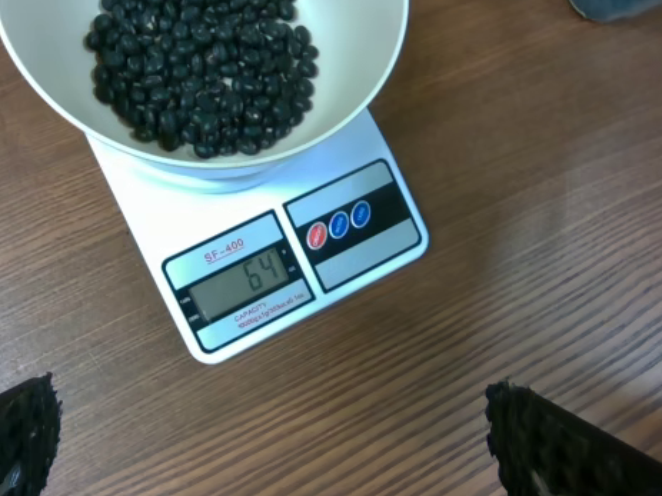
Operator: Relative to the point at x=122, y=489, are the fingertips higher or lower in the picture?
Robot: The fingertips are higher in the picture.
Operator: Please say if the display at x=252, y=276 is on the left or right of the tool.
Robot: Left, that's it.
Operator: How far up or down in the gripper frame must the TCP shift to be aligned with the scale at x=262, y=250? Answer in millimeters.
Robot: The up/down offset of the scale at x=262, y=250 from the tool axis, in the gripper's own frame, is 44 mm down.
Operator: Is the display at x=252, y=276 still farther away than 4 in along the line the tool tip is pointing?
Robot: yep
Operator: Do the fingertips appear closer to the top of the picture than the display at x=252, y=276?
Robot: Nope.
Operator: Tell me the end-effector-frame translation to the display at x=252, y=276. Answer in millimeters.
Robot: In the end effector's own frame, reaching the display at x=252, y=276 takes a move of 17 mm to the left, 56 mm down and 148 mm forward.
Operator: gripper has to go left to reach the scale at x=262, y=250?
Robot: yep
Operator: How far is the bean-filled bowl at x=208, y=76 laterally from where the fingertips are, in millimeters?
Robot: For the bean-filled bowl at x=208, y=76: 39 mm to the left.
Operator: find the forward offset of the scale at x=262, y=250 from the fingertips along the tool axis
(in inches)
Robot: Roughly 6.1 in ahead of the tips.
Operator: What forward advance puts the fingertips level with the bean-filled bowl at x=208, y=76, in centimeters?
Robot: 18.2 cm.
